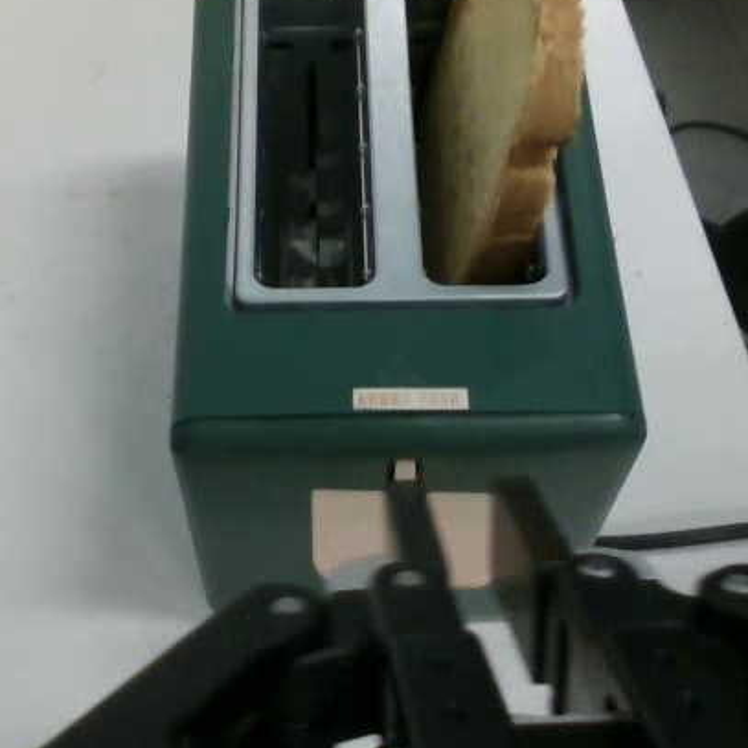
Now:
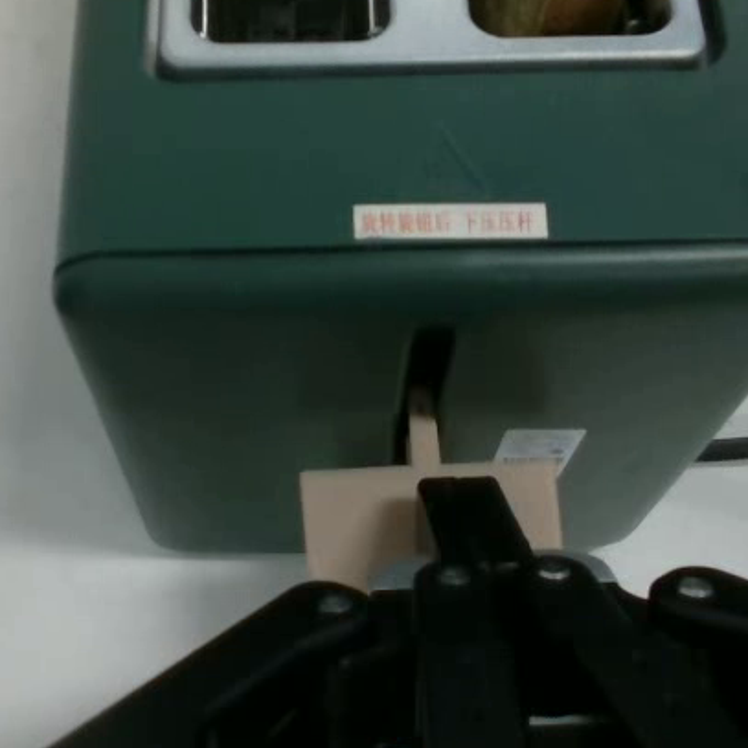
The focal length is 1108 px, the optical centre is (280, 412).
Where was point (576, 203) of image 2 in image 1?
[485, 387]
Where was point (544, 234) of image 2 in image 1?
[466, 407]
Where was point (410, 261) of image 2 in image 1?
[386, 423]
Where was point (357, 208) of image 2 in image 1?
[355, 390]
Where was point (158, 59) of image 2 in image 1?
[234, 297]
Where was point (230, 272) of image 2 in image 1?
[278, 429]
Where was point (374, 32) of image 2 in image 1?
[365, 281]
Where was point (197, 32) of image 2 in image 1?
[257, 280]
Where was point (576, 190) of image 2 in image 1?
[486, 380]
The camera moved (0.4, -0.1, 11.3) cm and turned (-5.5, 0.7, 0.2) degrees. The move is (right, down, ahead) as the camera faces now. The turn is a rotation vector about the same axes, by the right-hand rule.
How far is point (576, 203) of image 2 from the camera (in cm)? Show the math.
Match in image 1: (485, 387)
Lens distortion: small
Corrected for the turn = (485, 387) rotated by (5.5, -0.7, -0.2) degrees = (472, 279)
Disparity in x = 472 - 576 = -104 px
Pixels from centre = 472 - 280 = 192 px
Depth = (focal length * move right - pixels from centre * move ahead) / disparity = (1108 * 0.4 - 192 * 11.3) / (-104) = (443.2 - 2169.6) / (-104) = -1726.4 / (-104) = 16.6 cm
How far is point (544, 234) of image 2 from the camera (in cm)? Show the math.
Match in image 1: (466, 407)
Lens distortion: small
Corrected for the turn = (466, 407) rotated by (5.5, -0.7, -0.2) degrees = (453, 300)
Disparity in x = 453 - 544 = -91 px
Pixels from centre = 453 - 280 = 173 px
Depth = (focal length * move right - pixels from centre * move ahead) / disparity = (1108 * 0.4 - 173 * 11.3) / (-91) = (443.2 - 1954.9) / (-91) = -1511.7 / (-91) = 16.6 cm
